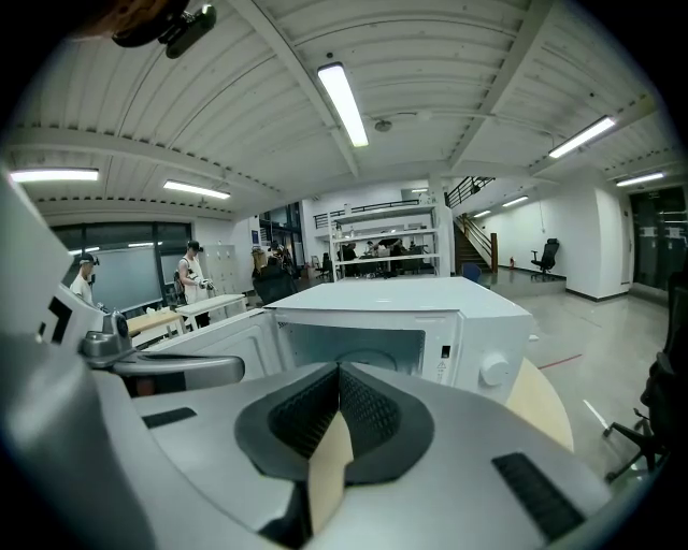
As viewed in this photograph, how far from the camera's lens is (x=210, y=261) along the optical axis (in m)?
3.24

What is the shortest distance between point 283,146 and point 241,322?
2.81 meters

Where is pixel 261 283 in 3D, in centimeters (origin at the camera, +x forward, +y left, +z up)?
(193.4, 100.5, -0.4)

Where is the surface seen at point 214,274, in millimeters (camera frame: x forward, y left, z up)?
(3358, 3077, 203)

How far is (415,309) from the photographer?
215 millimetres

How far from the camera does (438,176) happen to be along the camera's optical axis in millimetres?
2541

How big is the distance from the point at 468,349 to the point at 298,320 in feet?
0.92

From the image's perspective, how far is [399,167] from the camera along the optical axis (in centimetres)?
271.4

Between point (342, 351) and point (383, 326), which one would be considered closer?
point (383, 326)

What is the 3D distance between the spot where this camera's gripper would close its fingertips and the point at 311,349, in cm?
33.9

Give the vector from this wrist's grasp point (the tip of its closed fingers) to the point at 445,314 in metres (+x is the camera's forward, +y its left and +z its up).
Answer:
(0.093, -0.151, 0.010)

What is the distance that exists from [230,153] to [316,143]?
1315 mm

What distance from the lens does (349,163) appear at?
2.46m

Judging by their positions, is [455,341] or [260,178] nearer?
[455,341]

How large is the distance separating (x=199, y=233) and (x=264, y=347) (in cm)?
453.8

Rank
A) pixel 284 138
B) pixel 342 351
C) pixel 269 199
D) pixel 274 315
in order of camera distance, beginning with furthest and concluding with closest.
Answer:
pixel 269 199
pixel 284 138
pixel 342 351
pixel 274 315

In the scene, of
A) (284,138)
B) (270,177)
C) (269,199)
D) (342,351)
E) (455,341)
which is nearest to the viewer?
(455,341)

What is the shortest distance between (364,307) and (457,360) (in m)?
0.16

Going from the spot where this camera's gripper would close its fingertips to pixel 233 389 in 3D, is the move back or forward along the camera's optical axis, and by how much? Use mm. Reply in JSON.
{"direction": "back", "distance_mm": 52}

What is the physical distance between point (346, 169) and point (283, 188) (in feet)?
5.07

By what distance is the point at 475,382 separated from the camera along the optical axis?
0.547ft

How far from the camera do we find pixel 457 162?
7.125 ft

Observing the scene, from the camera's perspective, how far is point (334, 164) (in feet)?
8.69

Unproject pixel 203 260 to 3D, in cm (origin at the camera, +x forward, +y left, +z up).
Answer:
(313.9, 324.0, 52.7)

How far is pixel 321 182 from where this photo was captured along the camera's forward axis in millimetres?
3228

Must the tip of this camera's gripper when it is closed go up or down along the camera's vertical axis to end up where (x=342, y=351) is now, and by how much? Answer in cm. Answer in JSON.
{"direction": "down", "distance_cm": 16.5}
